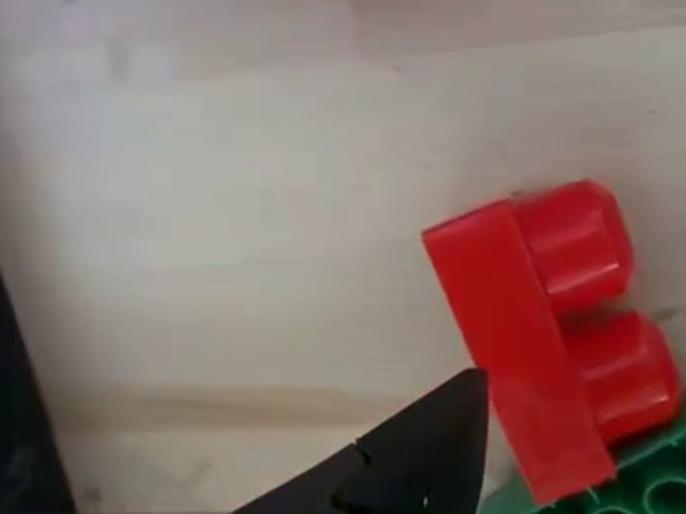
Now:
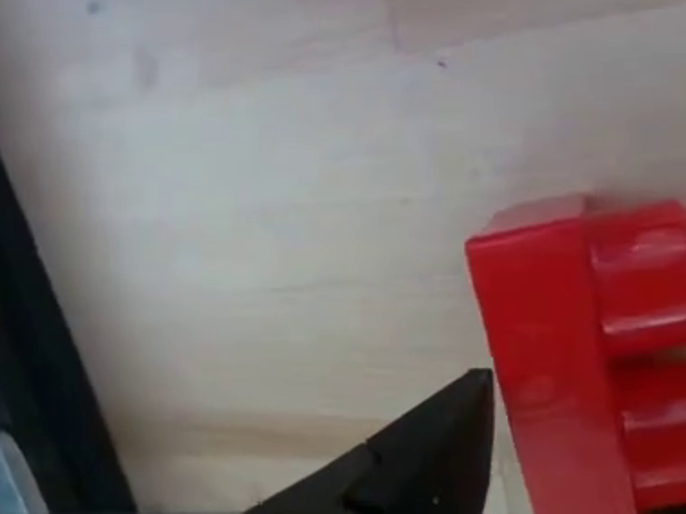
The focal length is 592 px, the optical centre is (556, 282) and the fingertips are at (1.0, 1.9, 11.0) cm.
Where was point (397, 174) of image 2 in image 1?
[355, 165]
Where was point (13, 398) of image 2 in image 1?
out of view
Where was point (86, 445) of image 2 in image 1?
[23, 421]
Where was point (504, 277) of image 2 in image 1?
[459, 259]
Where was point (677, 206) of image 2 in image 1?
[596, 190]
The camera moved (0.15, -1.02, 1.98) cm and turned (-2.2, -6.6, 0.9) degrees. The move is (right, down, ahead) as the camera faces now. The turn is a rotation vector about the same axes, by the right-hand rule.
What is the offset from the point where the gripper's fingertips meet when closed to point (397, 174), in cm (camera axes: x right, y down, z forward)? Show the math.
Same point in image 1: (355, 165)
Lens distortion: small
Without the rotation = (355, 165) rotated by (2.2, 6.6, -0.9) degrees = (425, 148)
Shift in x = 425 - 397 = 28 px
Pixels from centre = 425 - 556 = -131 px
Depth = (focal length * move right - pixels from centre * move ahead) / shift = (592 * 0.15 - (-131) * 1.98) / 28 = (88.8 - (-259.38)) / 28 = 348.18 / 28 = 12.4 cm
Right of the camera = (x - centre x) * depth / focal length = (397 - 556) * 12.4 / 592 = -3.3 cm
Down from the camera = (y - centre y) * depth / focal length = (174 - 282) * 12.4 / 592 = -2.3 cm
Offset = (right, down, depth) - fingertips = (-3.3, -2.3, 12.4) - (1.0, 1.9, 11.0) = (-4.3, -4.2, 1.4) cm
Would closing now pinch that exact spot? no
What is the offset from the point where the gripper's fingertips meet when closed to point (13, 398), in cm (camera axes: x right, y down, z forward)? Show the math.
Same point in image 1: out of view, so can't triangulate
Estimated depth ≈ 14.6 cm
Right of the camera ≈ -13.6 cm
Down from the camera ≈ 2.9 cm
Offset = (right, down, depth) - fingertips = (-13.6, 2.9, 14.6) - (1.0, 1.9, 11.0) = (-14.6, 1.0, 3.6) cm
Would closing now pinch that exact spot? no
